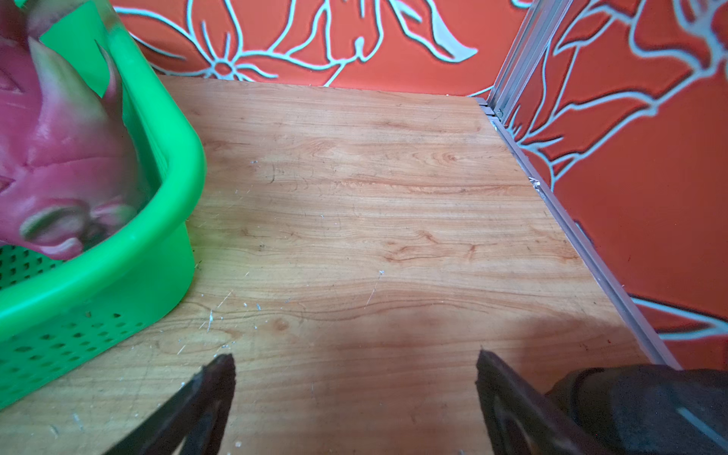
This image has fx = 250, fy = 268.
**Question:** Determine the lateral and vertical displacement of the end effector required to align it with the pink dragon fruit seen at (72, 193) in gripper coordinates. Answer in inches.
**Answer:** 6.5 inches left, then 1.4 inches up

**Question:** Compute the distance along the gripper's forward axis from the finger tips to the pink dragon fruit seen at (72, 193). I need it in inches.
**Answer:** 2.9 inches

